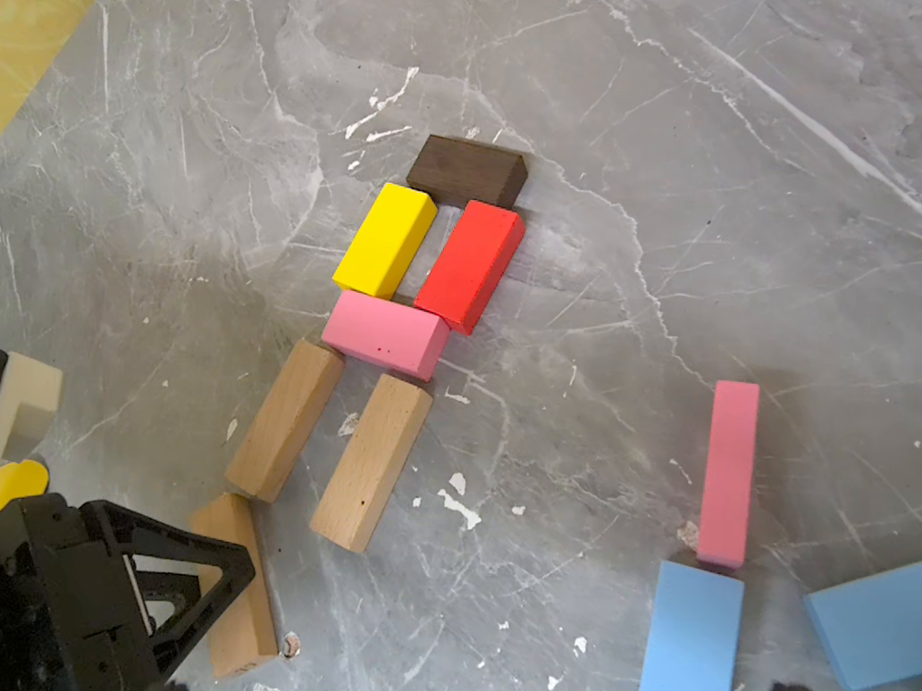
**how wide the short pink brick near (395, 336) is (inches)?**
1.2 inches.

